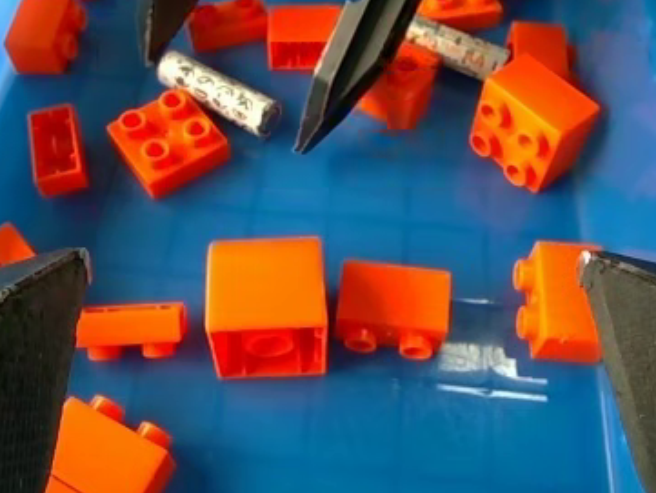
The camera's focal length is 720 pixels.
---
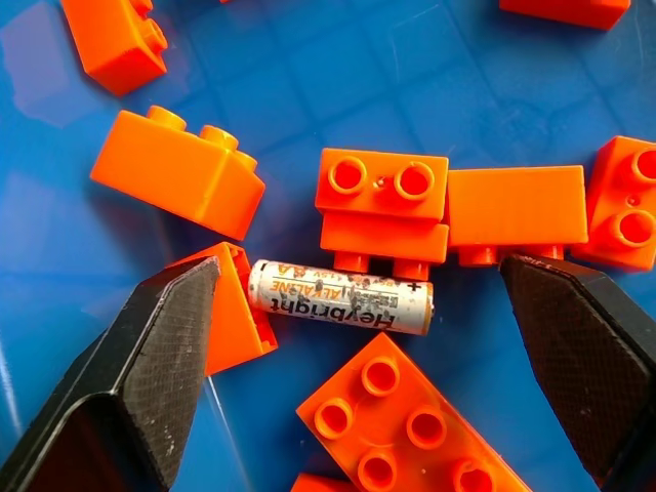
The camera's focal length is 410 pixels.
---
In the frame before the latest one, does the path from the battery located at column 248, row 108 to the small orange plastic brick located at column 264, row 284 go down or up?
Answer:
Down
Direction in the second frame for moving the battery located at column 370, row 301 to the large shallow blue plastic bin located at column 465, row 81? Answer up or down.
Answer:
Up
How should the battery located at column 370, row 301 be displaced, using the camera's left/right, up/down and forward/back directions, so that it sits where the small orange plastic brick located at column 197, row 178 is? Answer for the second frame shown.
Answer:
Left 39 mm / up 28 mm / back 4 mm
